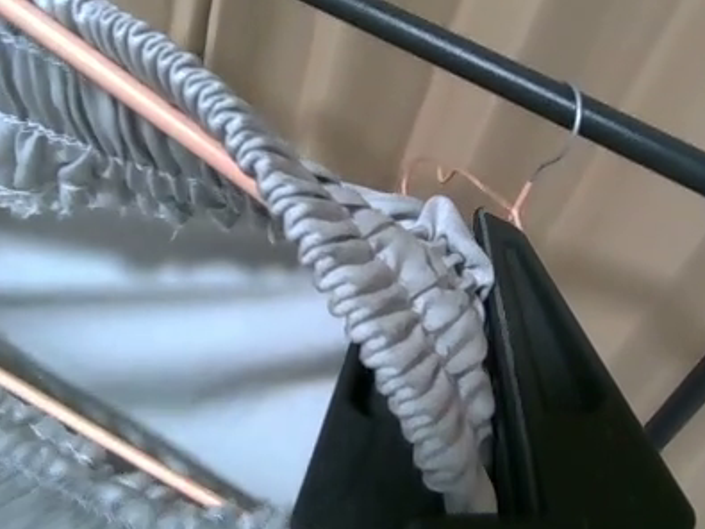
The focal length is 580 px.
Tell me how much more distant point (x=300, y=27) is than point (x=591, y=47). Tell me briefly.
113 mm.

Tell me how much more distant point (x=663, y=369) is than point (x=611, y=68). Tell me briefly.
130 mm.

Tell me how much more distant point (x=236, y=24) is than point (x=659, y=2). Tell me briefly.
203 mm.

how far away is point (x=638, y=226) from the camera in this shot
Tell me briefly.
The depth is 588 mm.

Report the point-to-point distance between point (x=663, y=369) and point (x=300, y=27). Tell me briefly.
Best guess: 568 mm.

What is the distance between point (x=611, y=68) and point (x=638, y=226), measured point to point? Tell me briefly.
Estimated: 171 mm.

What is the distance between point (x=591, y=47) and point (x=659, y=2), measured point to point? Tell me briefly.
It's about 70 mm.

